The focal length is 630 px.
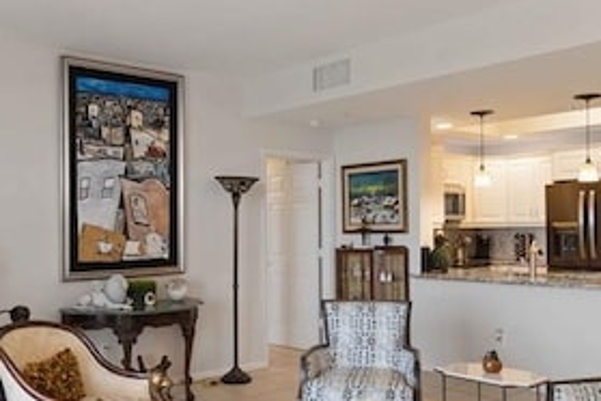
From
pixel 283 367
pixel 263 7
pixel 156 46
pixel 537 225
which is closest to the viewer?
pixel 263 7

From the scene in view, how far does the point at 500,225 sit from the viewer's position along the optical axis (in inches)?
341

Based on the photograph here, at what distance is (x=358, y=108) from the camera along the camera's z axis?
18.9 feet

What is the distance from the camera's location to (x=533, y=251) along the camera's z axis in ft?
20.5

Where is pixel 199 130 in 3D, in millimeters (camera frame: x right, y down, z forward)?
(-946, -627, 5765)

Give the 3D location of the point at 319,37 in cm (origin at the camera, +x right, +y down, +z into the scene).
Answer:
(12, -119, 480)

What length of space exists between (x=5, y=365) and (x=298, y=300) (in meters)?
4.42

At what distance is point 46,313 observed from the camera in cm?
470

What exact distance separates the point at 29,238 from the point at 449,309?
3.81 meters

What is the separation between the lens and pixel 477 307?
588 cm

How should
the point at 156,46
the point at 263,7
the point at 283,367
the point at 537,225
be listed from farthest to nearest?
1. the point at 537,225
2. the point at 283,367
3. the point at 156,46
4. the point at 263,7

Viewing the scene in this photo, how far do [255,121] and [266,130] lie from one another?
16 cm

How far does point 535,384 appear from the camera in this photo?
11.1 ft

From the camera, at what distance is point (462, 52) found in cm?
439

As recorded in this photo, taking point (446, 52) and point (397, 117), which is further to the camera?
point (397, 117)

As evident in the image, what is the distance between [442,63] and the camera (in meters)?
4.51

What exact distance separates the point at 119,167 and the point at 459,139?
464cm

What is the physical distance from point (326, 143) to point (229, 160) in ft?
4.42

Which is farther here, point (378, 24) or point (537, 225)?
point (537, 225)

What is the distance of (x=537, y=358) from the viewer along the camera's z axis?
549 cm

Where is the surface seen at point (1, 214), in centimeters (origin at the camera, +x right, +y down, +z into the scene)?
(-222, 11, 447)

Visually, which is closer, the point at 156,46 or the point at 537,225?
the point at 156,46

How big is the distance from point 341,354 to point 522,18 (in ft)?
7.81
